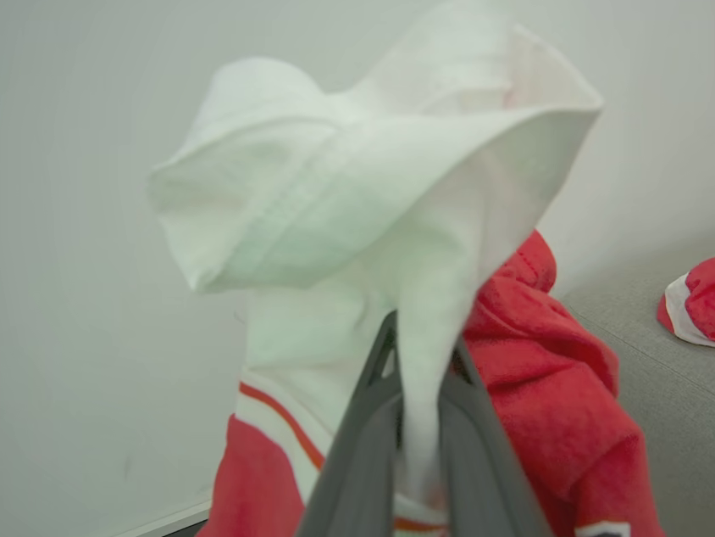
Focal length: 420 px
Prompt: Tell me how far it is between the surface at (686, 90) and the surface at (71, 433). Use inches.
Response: 44.6

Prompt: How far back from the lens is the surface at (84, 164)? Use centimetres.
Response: 47.7

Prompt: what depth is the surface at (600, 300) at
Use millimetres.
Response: 570

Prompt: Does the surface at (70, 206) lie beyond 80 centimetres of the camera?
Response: no

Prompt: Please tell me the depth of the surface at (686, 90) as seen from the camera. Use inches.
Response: 27.3

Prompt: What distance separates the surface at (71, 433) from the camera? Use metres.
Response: 0.573

